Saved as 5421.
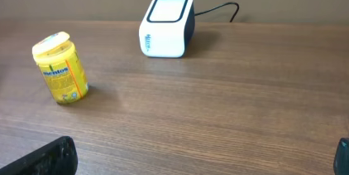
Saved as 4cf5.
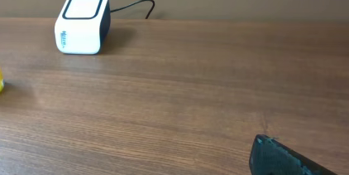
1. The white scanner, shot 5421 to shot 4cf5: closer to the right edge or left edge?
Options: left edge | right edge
left edge
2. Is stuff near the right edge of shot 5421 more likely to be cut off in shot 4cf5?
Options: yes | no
no
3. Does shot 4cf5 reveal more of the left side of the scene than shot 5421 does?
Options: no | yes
no
